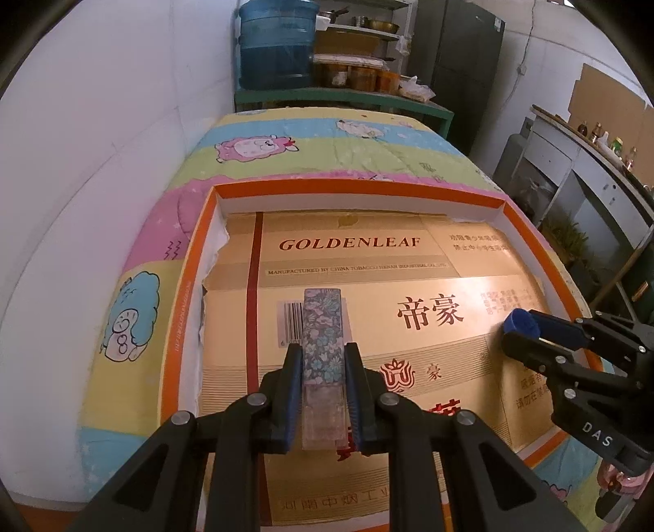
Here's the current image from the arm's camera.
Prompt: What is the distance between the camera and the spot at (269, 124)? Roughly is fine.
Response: The depth is 39 cm.

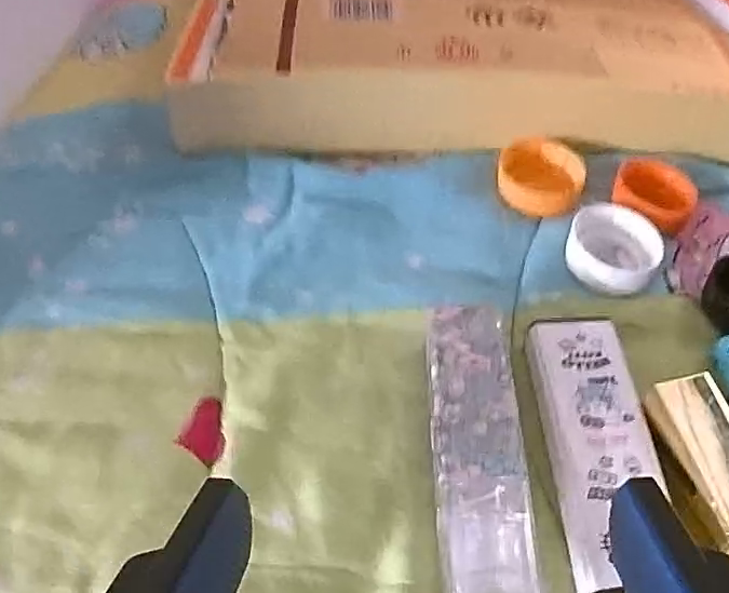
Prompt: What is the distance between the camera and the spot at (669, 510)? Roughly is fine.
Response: The depth is 10 cm.

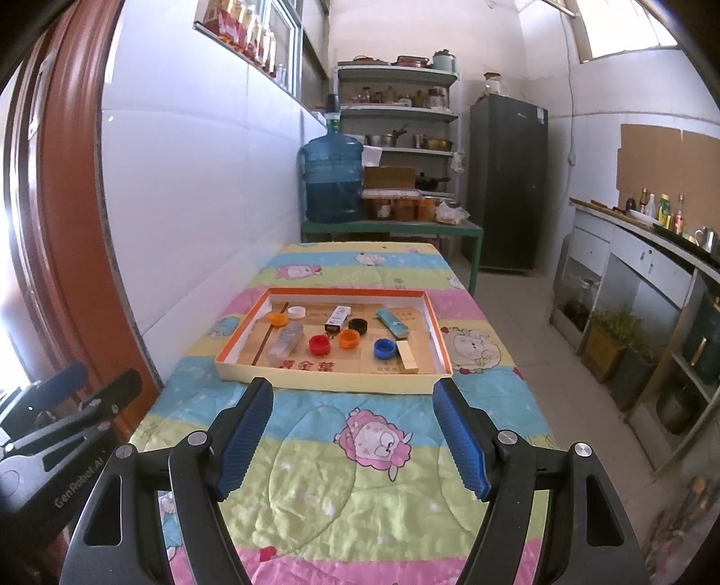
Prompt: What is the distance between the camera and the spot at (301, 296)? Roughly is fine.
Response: The depth is 52 cm.

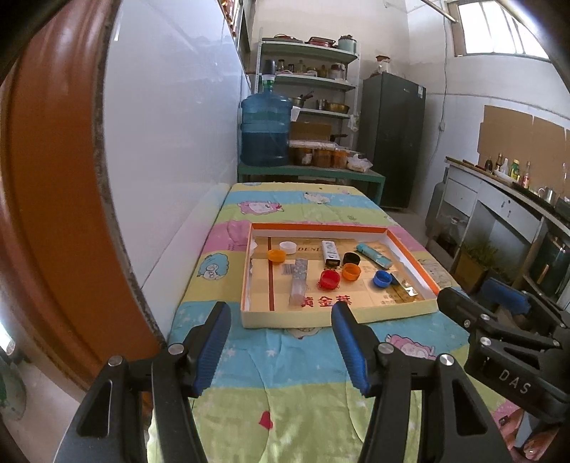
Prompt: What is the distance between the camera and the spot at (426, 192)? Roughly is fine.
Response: The depth is 197 cm.

